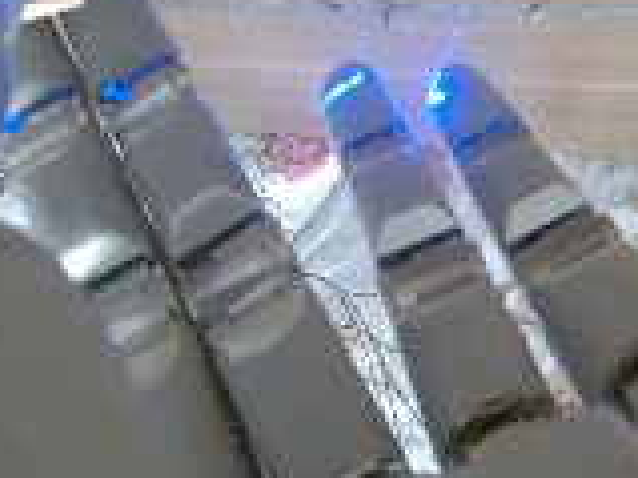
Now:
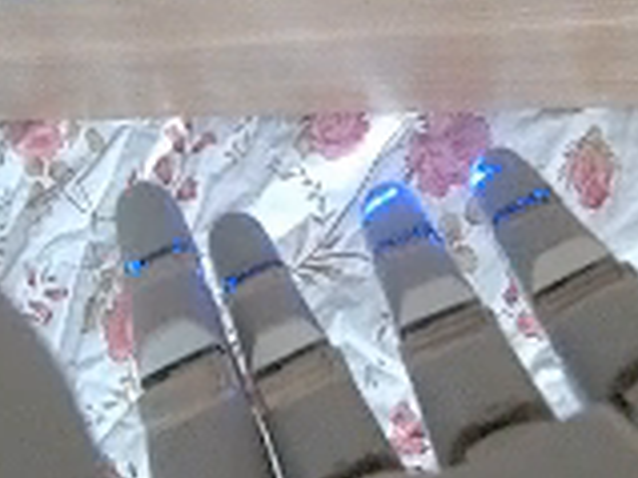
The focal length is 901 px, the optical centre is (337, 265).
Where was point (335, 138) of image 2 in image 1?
[296, 158]
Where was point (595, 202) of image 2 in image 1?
hidden
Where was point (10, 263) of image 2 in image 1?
out of view
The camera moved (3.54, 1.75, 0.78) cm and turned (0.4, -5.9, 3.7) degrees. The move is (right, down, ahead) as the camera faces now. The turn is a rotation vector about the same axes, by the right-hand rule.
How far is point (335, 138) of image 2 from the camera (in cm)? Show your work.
In image 1: (296, 158)
Lens distortion: small, but non-square pixels can throw off triangulation
Depth: about 65.6 cm
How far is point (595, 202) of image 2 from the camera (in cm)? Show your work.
In image 1: hidden, so can't triangulate
Depth: about 57.7 cm
